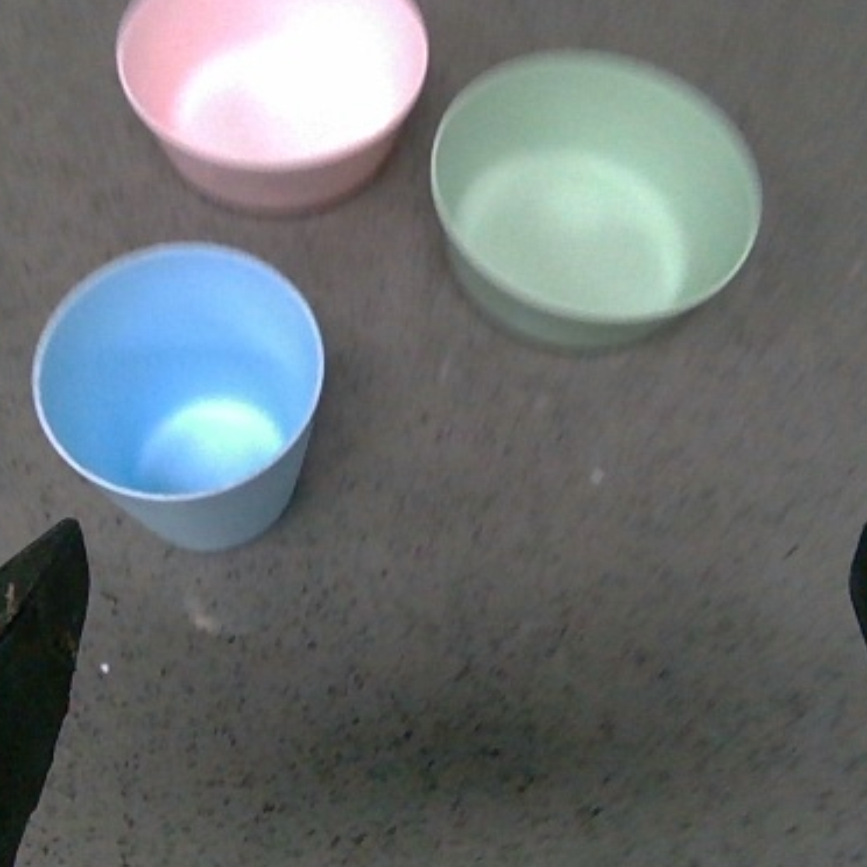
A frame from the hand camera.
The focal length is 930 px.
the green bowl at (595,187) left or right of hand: Right
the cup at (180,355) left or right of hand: Left
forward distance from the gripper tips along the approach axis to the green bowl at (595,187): 29cm
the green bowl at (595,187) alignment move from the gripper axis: 8cm to the right, 7cm down
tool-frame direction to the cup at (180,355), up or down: Down
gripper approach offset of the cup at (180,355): 18cm
